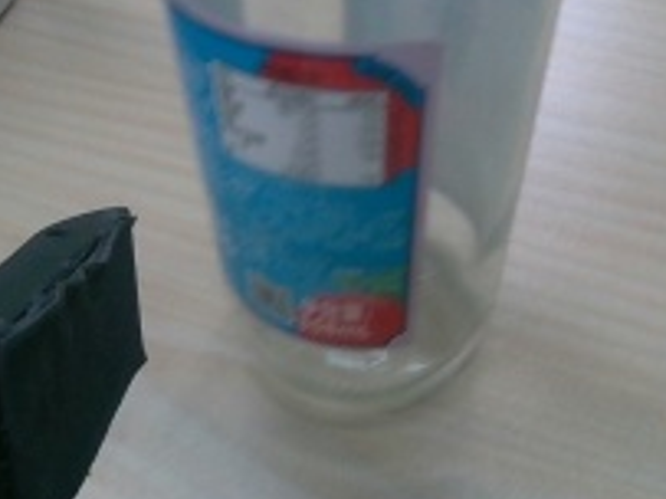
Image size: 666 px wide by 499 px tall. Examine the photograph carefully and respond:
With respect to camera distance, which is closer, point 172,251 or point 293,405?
point 293,405

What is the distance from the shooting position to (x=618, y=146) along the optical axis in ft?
0.723

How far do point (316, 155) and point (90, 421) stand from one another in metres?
0.046

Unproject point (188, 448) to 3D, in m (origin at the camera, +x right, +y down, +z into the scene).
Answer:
(-0.032, 0.043, 0.161)

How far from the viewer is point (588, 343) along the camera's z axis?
17.6 cm

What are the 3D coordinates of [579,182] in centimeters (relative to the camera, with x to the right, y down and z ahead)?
(7.4, -2.0, 21.1)

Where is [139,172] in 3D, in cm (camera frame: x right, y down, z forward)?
(-5.9, -2.4, 21.6)

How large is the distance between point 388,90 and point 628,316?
0.117 meters

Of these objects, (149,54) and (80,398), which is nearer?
(80,398)

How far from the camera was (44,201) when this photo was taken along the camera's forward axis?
0.684ft

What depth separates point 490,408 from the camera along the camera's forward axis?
0.544ft

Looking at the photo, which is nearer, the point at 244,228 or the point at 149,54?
the point at 244,228

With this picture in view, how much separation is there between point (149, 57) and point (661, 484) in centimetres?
20.6

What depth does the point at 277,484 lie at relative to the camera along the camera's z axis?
0.156 metres

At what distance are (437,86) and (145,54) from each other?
185mm

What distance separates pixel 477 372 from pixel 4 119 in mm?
170

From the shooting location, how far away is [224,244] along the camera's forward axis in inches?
5.36

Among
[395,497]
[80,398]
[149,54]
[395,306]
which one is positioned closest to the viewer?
[80,398]

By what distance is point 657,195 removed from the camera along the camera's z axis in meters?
0.207

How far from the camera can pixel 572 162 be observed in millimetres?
216

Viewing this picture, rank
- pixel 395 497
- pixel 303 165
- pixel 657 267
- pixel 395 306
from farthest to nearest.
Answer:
1. pixel 657 267
2. pixel 395 497
3. pixel 395 306
4. pixel 303 165

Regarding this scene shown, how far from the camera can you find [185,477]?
15.7 cm

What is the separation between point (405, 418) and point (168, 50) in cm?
16.2
